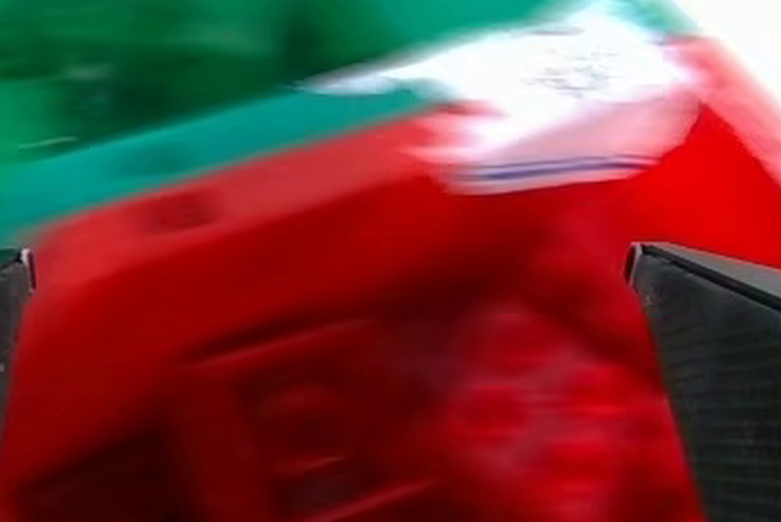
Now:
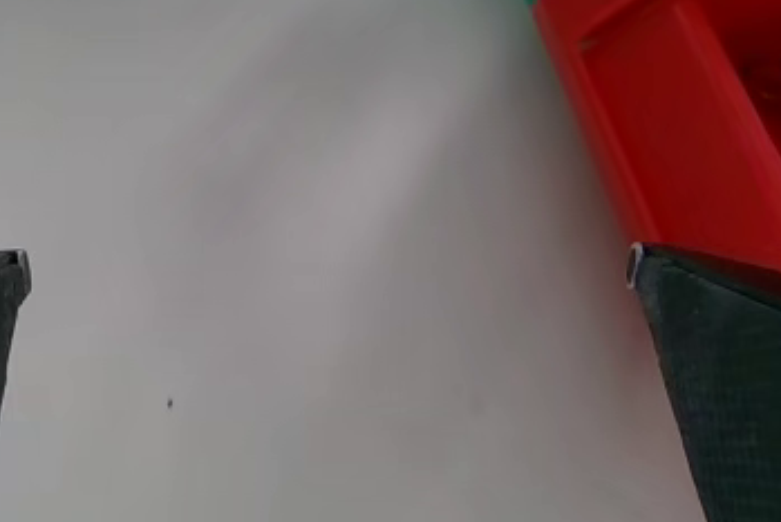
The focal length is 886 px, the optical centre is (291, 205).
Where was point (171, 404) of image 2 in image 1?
out of view
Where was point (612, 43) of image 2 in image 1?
out of view
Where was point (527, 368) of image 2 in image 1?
out of view
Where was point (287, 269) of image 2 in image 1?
out of view
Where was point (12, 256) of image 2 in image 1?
on the gripper
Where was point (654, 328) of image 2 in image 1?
on the gripper
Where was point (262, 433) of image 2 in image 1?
out of view
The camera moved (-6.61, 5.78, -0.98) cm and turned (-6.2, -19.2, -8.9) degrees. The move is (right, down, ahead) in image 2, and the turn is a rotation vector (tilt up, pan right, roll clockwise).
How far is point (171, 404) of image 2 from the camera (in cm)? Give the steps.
Same point in image 1: out of view, so can't triangulate
Depth: about 16.6 cm
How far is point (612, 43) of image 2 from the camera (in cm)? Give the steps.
Same point in image 1: out of view, so can't triangulate
Depth: about 16.3 cm
